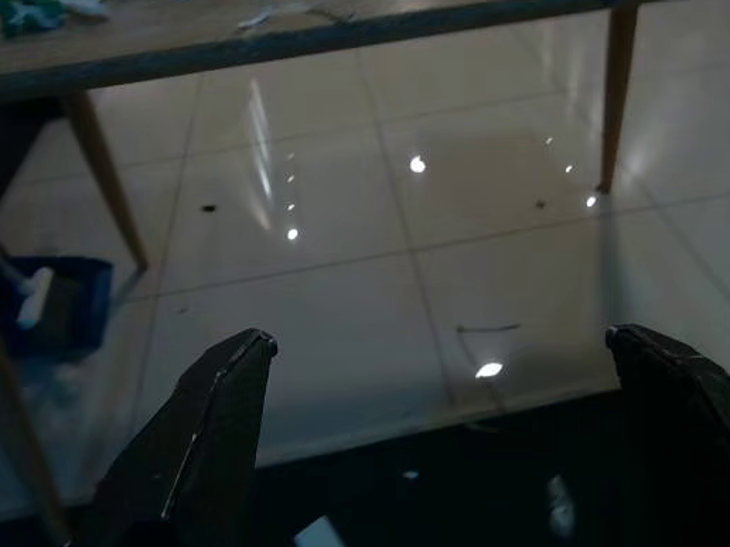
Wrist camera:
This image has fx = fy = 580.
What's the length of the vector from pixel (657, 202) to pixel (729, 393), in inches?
approx 51.2 inches
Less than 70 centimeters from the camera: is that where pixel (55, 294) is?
nope
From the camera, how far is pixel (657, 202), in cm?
It's 123.0 centimeters away.
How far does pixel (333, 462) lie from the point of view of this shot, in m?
Close to 0.920 meters.
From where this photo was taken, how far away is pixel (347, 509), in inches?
It's roughly 34.1 inches from the lens.
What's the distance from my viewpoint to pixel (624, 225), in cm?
Roughly 119.3 centimeters.
